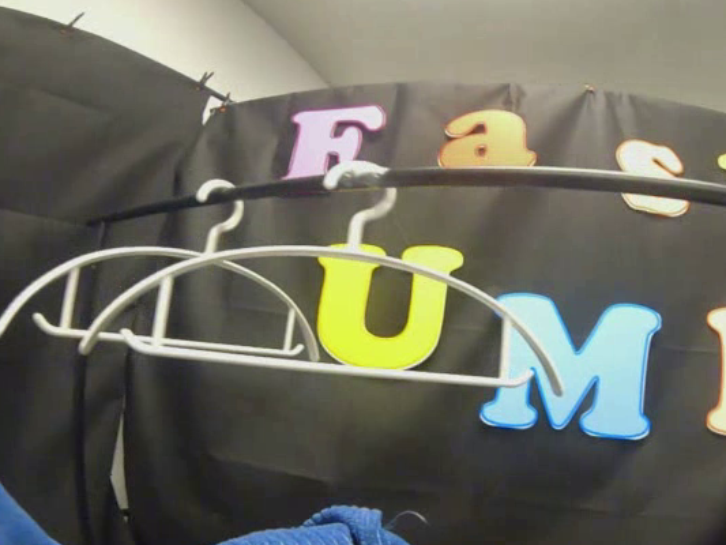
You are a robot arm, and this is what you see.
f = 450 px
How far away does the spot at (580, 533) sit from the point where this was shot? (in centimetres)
60.2 centimetres.
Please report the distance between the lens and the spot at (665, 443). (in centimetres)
62.5 centimetres.
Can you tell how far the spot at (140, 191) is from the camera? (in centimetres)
111.9 centimetres.
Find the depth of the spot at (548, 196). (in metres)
0.912 metres.
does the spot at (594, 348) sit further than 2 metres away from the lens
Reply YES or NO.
NO.
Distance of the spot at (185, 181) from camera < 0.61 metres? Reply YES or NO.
NO.
